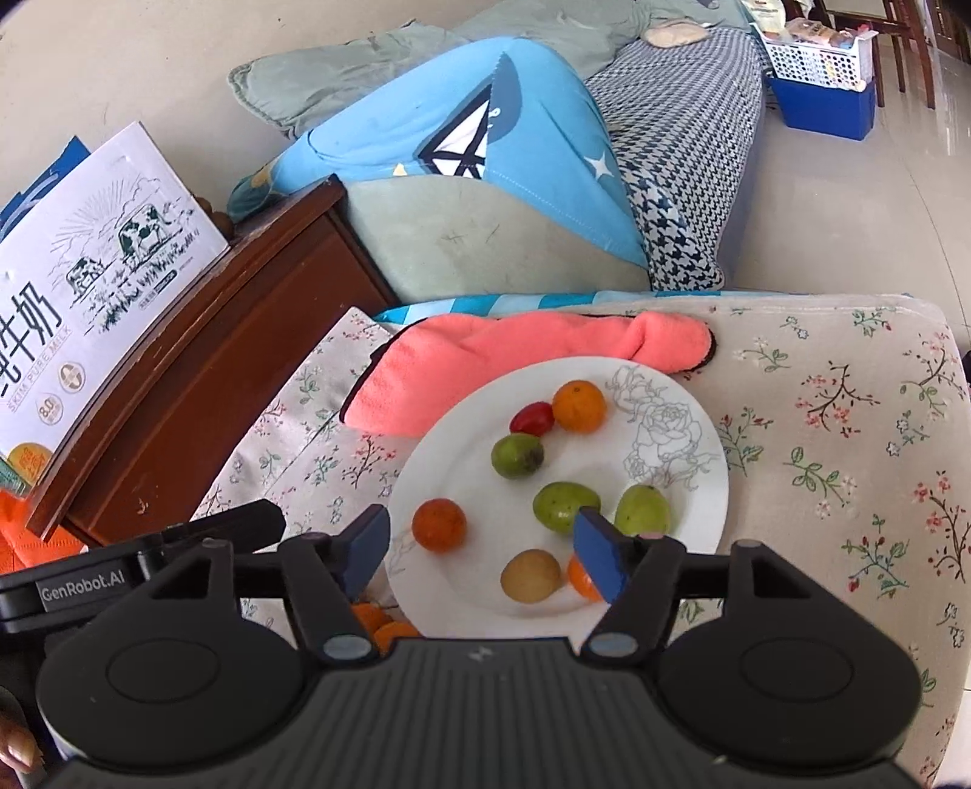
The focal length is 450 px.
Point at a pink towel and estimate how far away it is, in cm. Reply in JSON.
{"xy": [443, 357], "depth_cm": 35.9}
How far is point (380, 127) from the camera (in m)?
0.35
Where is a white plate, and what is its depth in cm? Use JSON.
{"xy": [655, 436], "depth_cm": 24.4}
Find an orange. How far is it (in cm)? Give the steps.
Position in the image: (578, 401)
Endpoints: (552, 406), (606, 406)
Size in pixels = 606 − 552 = 54 px
Physical size ≈ 3.3 cm
Depth = focal length × physical size ÷ size in pixels = 450 × 3.3 ÷ 54 = 27.5 cm
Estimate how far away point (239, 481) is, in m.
0.40
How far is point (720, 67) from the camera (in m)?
0.71
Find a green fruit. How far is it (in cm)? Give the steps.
Position in the image: (558, 502)
Endpoints: (541, 523), (585, 487)
Size in pixels = √((585 − 541)² + (523 − 487)²) = 57 px
Physical size ≈ 2.9 cm
Depth = focal length × physical size ÷ size in pixels = 450 × 2.9 ÷ 57 = 22.9 cm
